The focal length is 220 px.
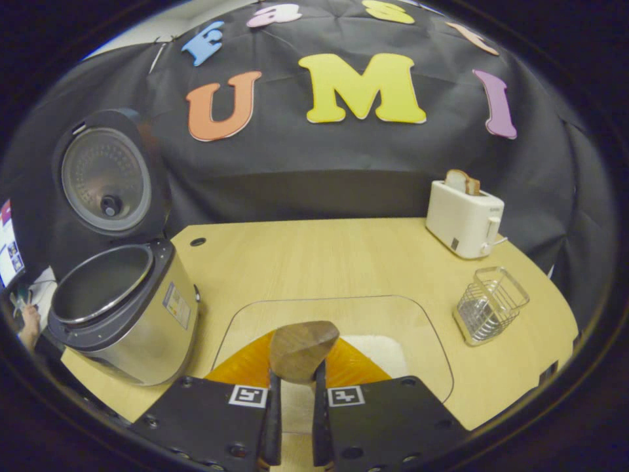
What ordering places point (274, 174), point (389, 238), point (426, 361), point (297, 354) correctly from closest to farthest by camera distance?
point (297, 354) < point (426, 361) < point (389, 238) < point (274, 174)

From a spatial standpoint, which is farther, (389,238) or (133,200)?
(389,238)

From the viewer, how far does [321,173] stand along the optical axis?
2.217 ft

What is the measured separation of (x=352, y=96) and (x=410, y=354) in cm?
74.2

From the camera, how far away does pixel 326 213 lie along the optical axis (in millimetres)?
743

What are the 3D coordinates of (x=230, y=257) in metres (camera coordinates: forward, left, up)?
(0.527, 0.217, -0.059)

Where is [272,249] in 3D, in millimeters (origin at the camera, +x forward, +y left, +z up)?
(554, 109, -38)

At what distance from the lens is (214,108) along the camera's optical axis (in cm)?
60.1

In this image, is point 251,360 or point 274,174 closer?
point 251,360

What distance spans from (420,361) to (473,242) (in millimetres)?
384

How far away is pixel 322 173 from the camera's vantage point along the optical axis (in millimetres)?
676

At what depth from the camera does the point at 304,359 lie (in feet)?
0.283

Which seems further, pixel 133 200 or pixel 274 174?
pixel 274 174

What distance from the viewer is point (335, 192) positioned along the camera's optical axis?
701mm

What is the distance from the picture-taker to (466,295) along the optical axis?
0.917ft

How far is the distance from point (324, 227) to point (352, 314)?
0.383m

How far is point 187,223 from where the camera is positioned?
0.855m

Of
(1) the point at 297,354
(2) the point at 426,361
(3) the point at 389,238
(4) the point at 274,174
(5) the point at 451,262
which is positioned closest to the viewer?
(1) the point at 297,354

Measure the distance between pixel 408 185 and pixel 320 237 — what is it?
13.92 inches

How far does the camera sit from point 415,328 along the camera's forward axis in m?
0.275

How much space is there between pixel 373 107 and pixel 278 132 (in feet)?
1.046

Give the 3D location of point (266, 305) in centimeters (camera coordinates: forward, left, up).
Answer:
(36.4, 8.5, -14.2)

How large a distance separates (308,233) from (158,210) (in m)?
0.421
